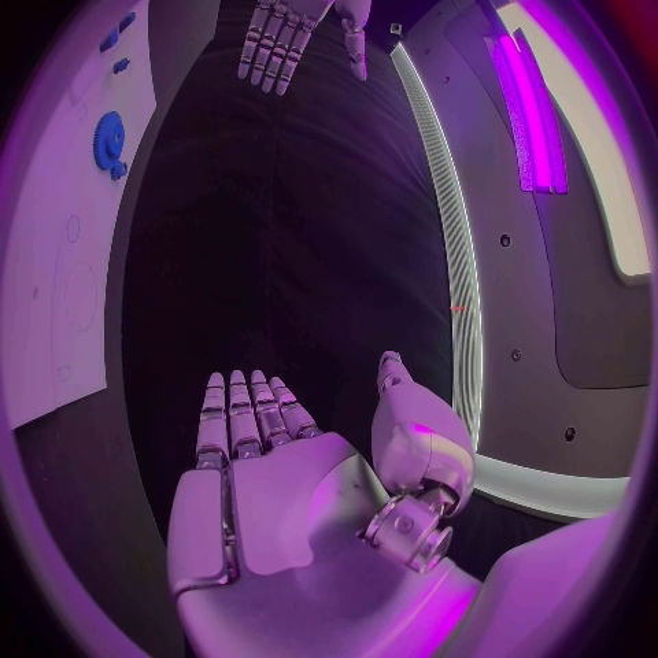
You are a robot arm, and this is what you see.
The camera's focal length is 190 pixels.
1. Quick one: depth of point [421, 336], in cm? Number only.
107.3
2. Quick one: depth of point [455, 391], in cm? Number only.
124.6
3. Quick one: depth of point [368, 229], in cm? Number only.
87.4
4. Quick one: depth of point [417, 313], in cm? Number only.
105.6
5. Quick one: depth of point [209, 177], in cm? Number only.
49.6
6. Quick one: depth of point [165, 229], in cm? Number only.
40.2
